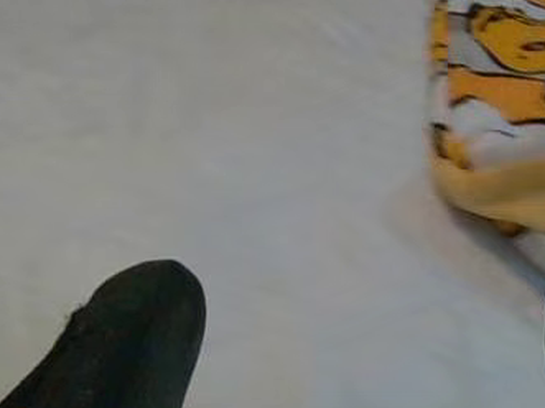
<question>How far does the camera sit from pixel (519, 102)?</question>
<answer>0.505 meters.</answer>
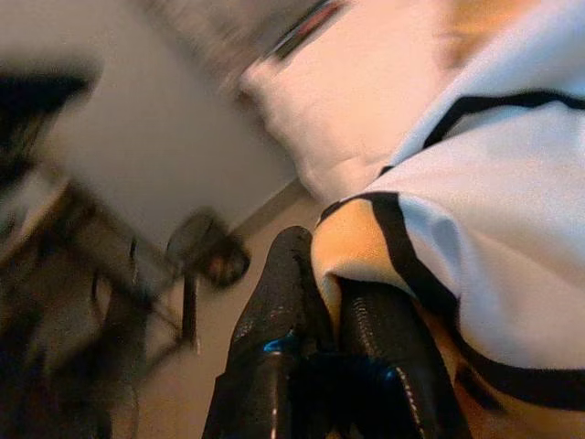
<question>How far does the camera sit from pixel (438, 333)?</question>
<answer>0.063 meters.</answer>
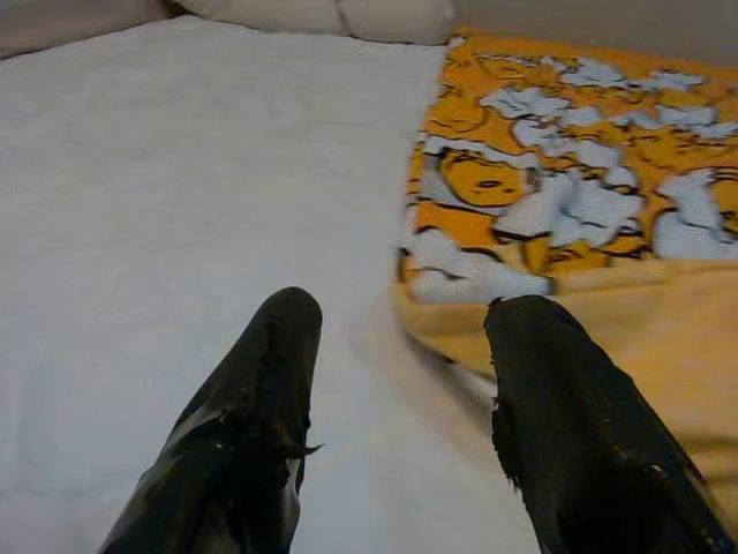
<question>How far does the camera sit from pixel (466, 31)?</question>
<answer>1.137 meters.</answer>
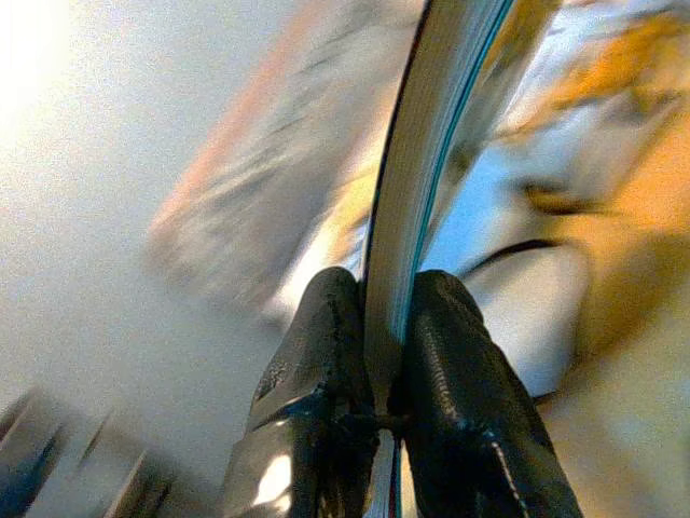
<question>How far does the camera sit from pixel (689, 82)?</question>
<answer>0.208 meters.</answer>
